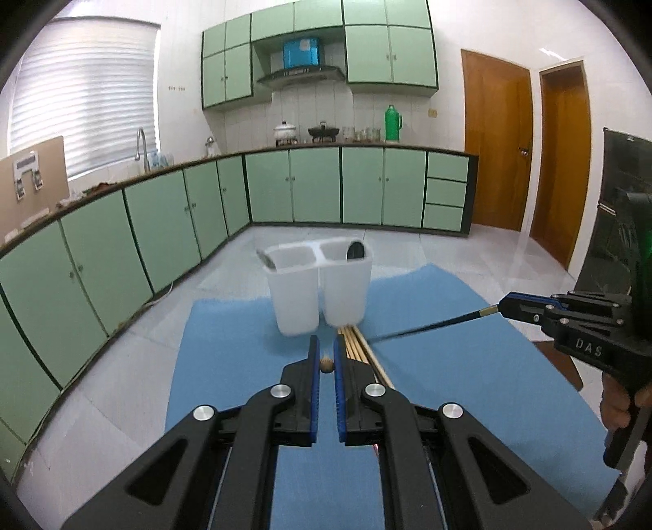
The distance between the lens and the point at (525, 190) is 2061 millimetres.
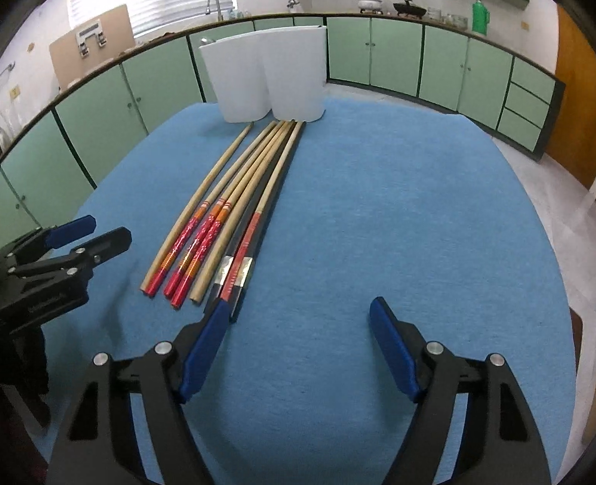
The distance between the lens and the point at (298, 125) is 254 millimetres.
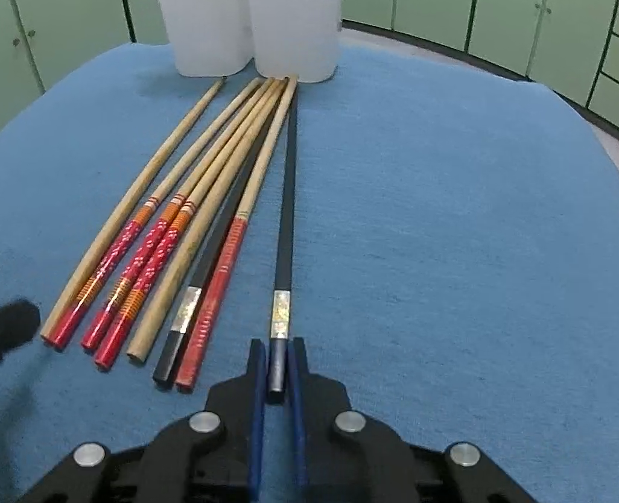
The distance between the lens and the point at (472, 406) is 116 millimetres.
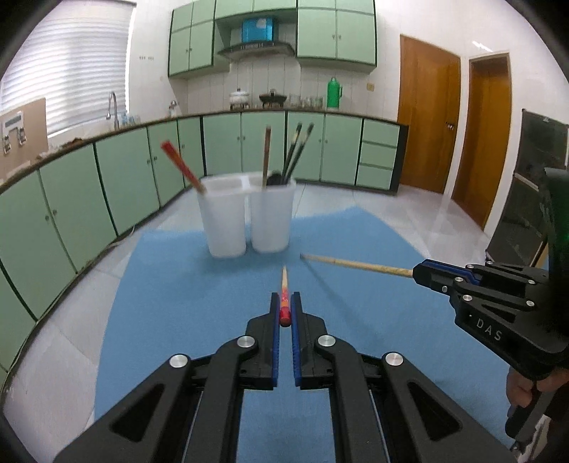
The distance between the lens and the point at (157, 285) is 301 millimetres.
